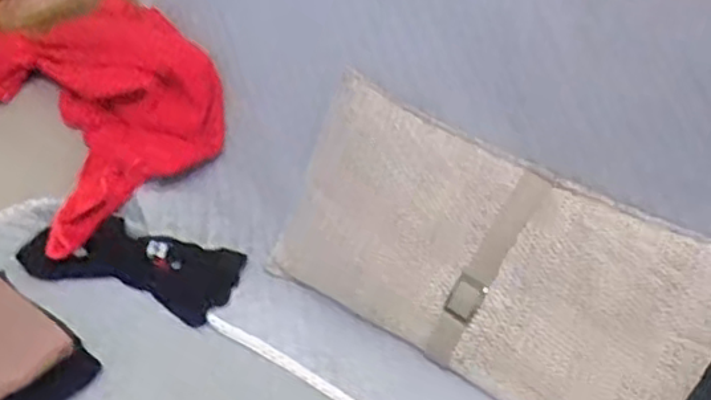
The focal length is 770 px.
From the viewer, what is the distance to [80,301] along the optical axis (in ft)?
3.35

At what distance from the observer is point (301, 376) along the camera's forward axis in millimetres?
954

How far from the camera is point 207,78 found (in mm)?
1201

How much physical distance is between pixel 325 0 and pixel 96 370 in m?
0.60

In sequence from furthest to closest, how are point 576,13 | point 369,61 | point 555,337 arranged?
point 369,61
point 576,13
point 555,337

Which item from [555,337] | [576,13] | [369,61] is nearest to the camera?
[555,337]

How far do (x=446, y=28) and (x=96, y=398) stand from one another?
0.66 meters

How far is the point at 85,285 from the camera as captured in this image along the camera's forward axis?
41.54 inches

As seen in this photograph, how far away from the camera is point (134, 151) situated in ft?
3.90

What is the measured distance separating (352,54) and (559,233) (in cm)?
42.0

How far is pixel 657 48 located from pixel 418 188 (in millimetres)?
347

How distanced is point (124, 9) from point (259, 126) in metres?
0.32

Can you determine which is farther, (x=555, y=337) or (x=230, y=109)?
(x=230, y=109)

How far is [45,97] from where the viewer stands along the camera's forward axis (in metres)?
1.29

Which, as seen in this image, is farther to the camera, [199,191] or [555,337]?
[199,191]

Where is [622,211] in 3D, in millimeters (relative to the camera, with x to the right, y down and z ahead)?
(325, 14, 925)

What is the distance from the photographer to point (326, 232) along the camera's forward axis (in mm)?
1050

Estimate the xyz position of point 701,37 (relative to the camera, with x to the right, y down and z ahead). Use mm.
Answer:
(408, -192, 894)

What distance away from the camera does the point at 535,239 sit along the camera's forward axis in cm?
92.9

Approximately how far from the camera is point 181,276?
1.09 meters

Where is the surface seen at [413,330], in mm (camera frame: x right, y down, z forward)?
(75, 168, 992)

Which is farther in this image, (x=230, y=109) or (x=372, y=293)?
(x=230, y=109)

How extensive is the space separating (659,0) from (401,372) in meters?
0.56
